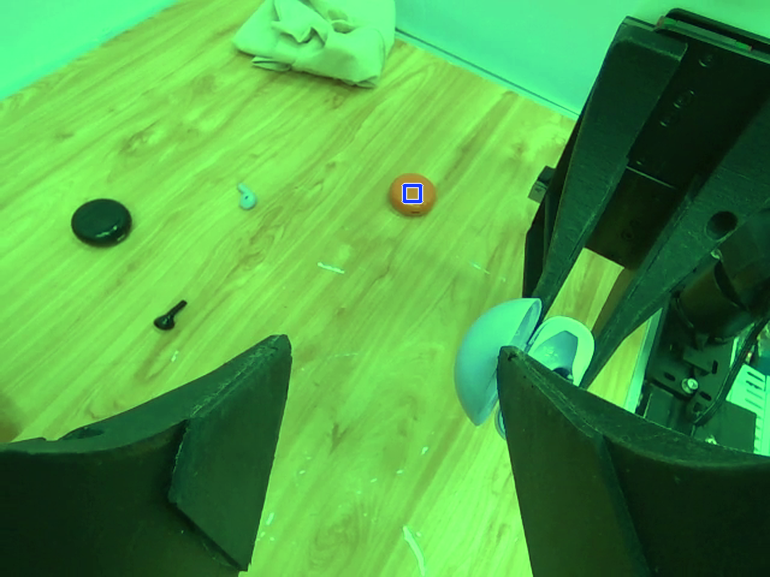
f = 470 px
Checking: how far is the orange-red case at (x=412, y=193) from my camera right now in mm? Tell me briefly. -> It's roughly 487 mm from the lens.
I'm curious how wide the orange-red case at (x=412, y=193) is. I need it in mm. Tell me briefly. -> Something like 51 mm.
